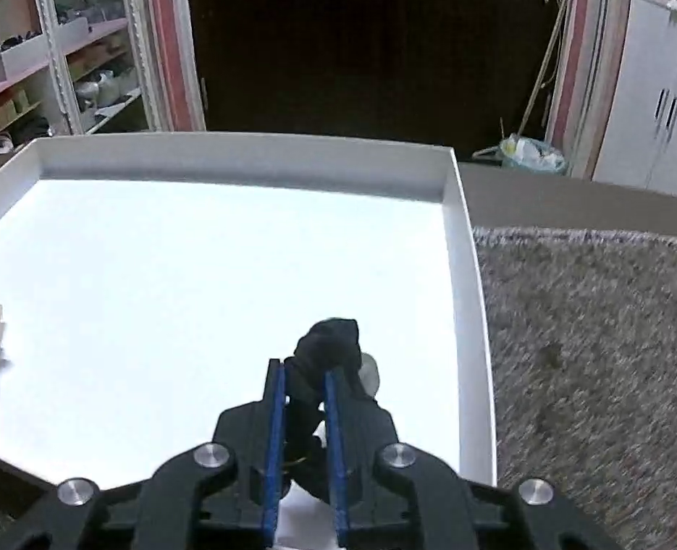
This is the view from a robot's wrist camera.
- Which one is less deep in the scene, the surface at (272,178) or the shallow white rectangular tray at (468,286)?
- the shallow white rectangular tray at (468,286)
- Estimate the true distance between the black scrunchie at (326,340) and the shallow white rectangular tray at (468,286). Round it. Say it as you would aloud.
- four inches
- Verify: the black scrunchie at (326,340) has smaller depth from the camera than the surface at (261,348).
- yes
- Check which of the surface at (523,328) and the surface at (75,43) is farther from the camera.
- the surface at (75,43)
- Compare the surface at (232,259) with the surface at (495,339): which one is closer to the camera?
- the surface at (495,339)
